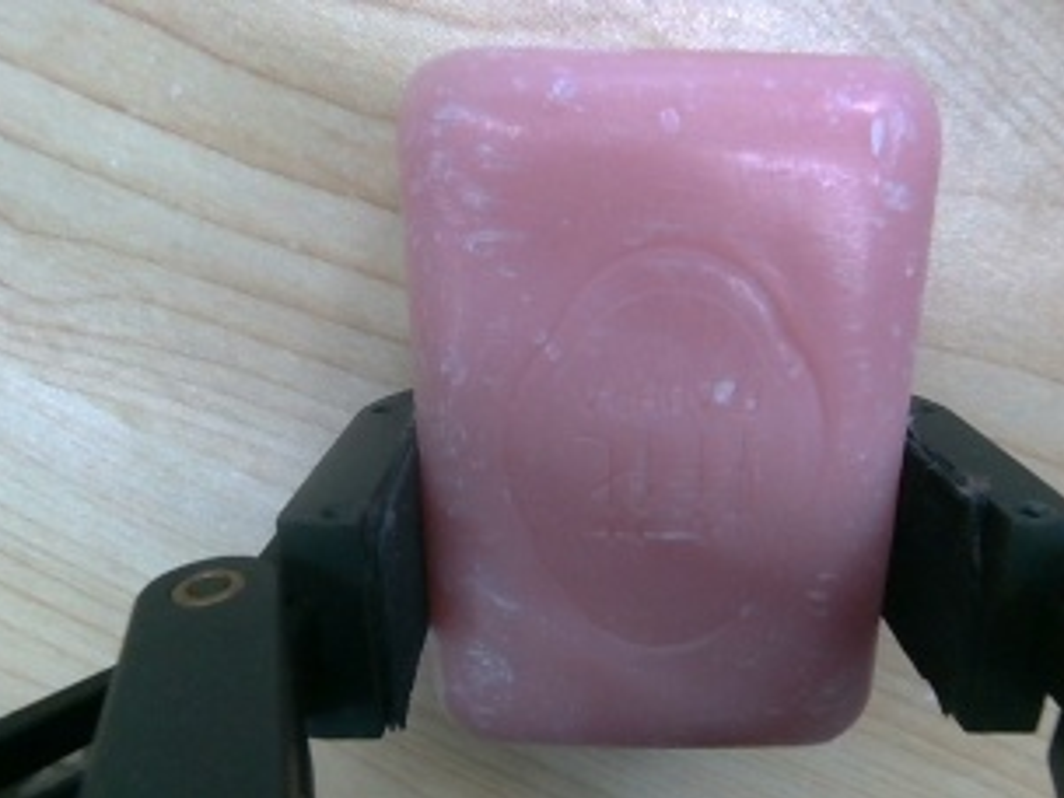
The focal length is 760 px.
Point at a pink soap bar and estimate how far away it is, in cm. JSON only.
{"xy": [670, 201], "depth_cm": 6.6}
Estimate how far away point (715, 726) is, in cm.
8.2
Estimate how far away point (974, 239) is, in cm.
10.2
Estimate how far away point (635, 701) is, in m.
0.08
